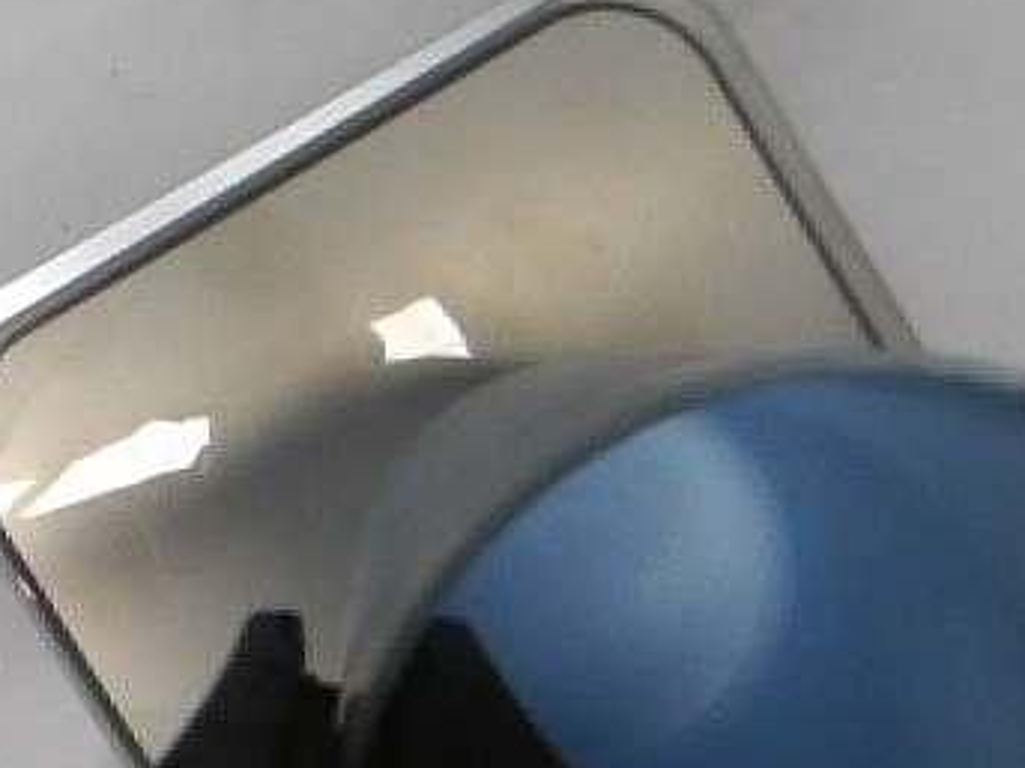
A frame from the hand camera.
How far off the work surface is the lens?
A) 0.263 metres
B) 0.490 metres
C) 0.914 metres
A

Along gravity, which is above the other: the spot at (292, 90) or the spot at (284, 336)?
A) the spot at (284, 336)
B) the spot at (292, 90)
A

